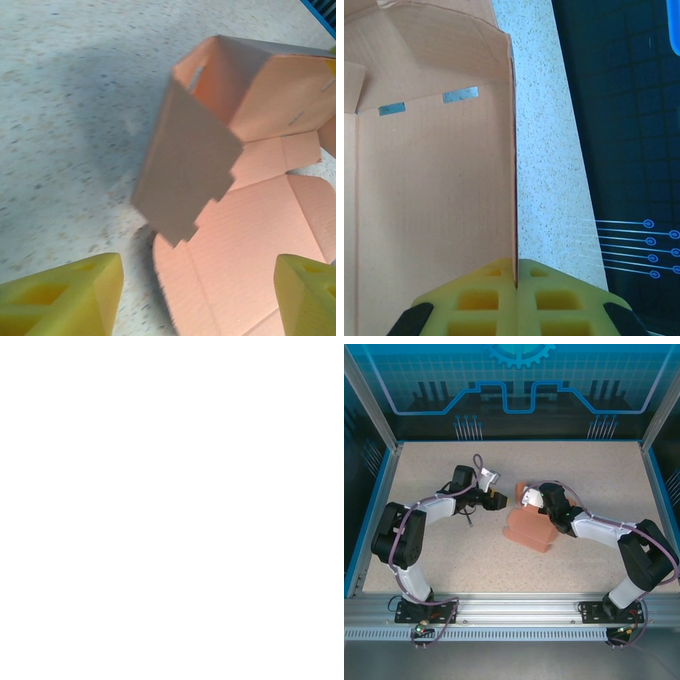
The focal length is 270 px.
fingertip distance (the paper box at (250, 231)): 5.7 in
